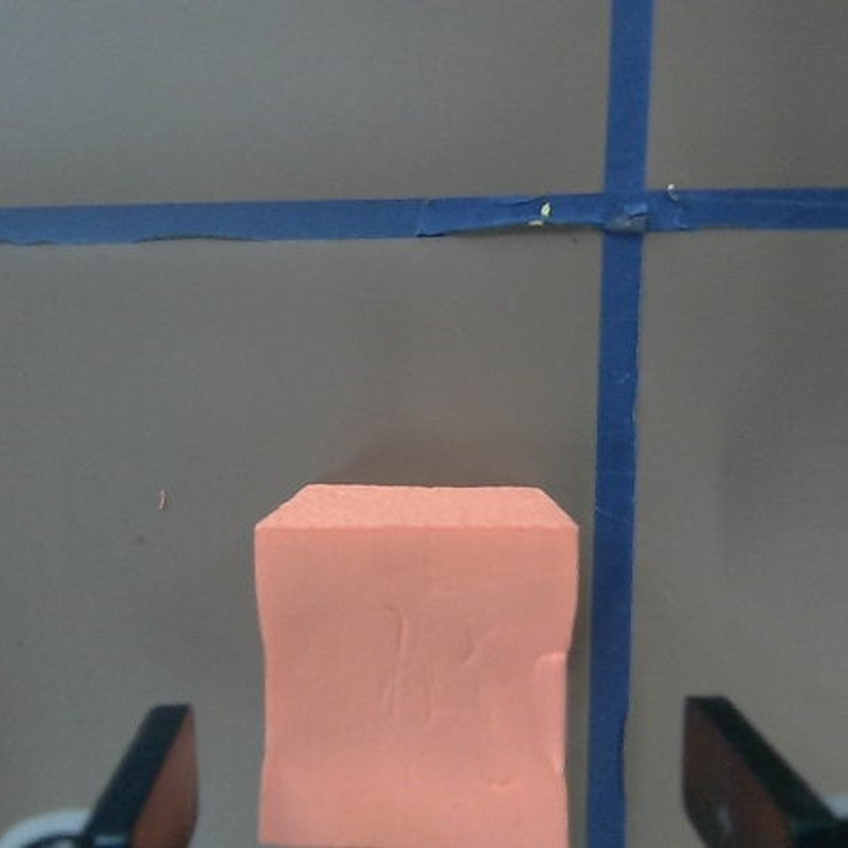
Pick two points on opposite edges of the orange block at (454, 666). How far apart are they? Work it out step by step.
True size ≈ 5.5 cm
Edges: (265, 666), (564, 666)
Size in pixels = 564 - 265 = 299 px
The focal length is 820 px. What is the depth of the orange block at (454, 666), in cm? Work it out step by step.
Distance = focal length × true size / size in pixels = 820 × 5.5 / 299 = 15.1 cm
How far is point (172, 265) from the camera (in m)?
0.211
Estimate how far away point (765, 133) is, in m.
0.196
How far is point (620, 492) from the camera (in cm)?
20.4
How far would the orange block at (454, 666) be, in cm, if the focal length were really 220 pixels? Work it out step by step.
Distance = focal length × true size / size in pixels = 220 × 5.5 / 299 = 4.0 cm
